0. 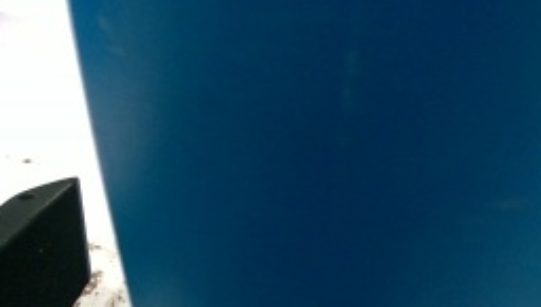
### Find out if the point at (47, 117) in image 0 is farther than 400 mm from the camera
no

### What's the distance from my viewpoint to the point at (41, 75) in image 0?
298 mm

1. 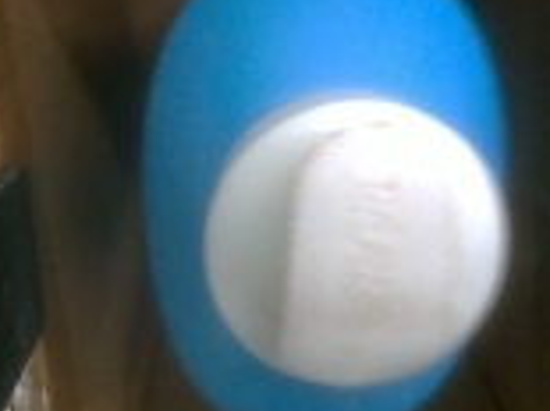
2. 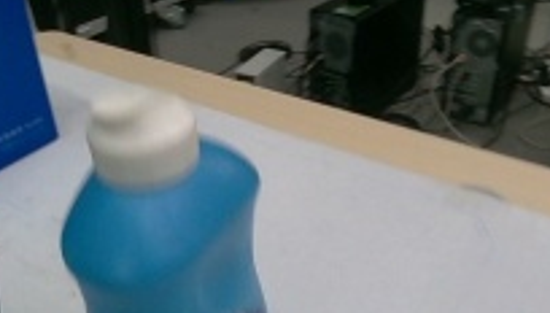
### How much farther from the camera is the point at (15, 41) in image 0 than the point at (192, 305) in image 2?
156 mm

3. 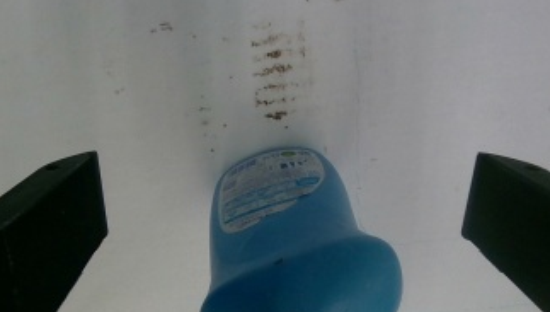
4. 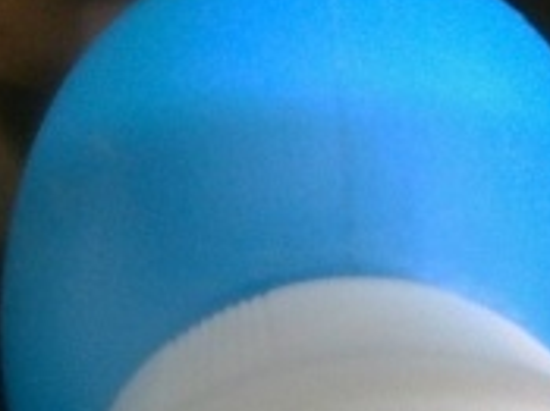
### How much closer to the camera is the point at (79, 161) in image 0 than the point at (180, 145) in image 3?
60 mm

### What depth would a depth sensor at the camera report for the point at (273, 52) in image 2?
1987 mm

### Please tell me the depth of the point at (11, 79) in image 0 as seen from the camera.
295 mm

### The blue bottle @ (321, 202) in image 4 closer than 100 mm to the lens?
yes

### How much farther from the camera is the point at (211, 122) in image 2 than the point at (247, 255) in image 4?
479 mm

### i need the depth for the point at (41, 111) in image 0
262 mm

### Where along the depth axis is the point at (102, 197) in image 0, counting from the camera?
201 mm

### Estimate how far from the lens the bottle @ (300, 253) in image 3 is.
152 mm

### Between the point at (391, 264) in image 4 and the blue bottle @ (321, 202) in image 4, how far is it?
10 mm

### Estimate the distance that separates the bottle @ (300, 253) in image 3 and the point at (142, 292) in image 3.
218 mm

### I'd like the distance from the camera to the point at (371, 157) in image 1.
79 mm

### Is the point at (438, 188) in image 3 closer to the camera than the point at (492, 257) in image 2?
yes

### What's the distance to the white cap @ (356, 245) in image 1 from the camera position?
82 mm

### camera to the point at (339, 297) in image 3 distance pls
145 mm

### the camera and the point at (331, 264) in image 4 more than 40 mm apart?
yes

